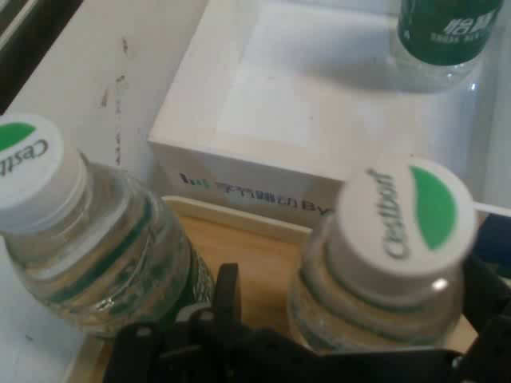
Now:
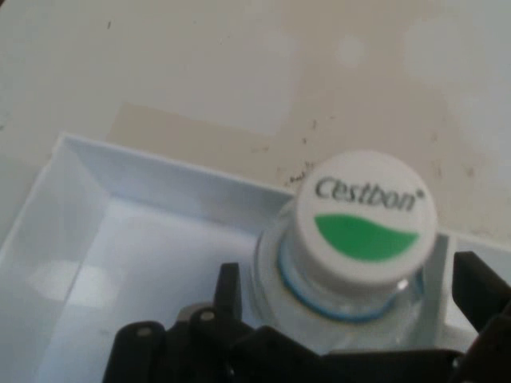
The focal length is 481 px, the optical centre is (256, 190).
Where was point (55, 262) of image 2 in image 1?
[239, 17]
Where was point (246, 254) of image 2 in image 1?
[372, 26]
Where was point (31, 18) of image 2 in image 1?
out of view
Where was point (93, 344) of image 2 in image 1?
[263, 86]
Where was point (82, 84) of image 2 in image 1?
out of view
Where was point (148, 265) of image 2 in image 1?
[297, 38]
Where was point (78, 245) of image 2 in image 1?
[247, 19]
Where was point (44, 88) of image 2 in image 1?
out of view
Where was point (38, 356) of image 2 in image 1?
[226, 91]
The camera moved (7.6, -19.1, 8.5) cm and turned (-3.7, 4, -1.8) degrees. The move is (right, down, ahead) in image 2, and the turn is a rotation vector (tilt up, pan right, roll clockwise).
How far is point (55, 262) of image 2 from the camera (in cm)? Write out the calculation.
Same point in image 1: (239, 17)
Lens distortion: small
With the camera's turn undone = (239, 17) rotated by (3.7, -4, 1.8) degrees = (210, -21)
Shift in y = -21 − 262 = -283 px
Pixels from centre = -21 − 190 = -211 px
Depth = (focal length × move down − pixels from centre × move ahead) ÷ shift = (481 × (-19.1) − (-211) × 8.5) ÷ (-283) = (-9187.1 − (-1793.5)) ÷ (-283) = -7393.6 ÷ (-283) = 26.1 cm
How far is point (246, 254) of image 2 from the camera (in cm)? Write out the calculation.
Same point in image 1: (372, 26)
Lens distortion: small
With the camera's turn undone = (372, 26) rotated by (3.7, -4, 1.8) degrees = (345, -3)
Shift in y = -3 − 254 = -257 px
Pixels from centre = -3 − 190 = -193 px
Depth = (focal length × move down − pixels from centre × move ahead) ÷ shift = (481 × (-19.1) − (-193) × 8.5) ÷ (-257) = (-9187.1 − (-1640.5)) ÷ (-257) = -7546.6 ÷ (-257) = 29.4 cm
